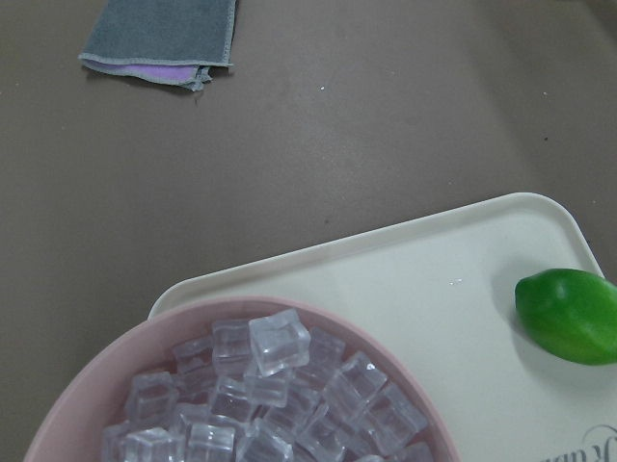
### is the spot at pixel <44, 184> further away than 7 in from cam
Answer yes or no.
yes

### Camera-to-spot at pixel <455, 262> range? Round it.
12 in

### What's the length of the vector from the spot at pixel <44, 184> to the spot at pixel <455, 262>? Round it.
13 in

